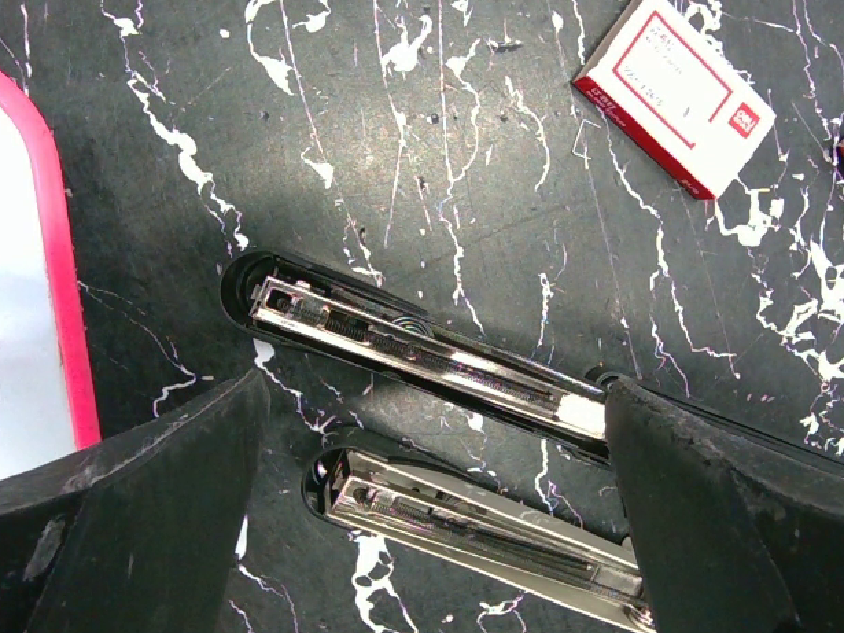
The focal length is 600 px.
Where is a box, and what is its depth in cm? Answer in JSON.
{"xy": [663, 84], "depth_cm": 20.7}
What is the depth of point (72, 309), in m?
0.14
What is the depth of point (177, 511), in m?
0.10
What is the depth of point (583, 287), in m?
0.22
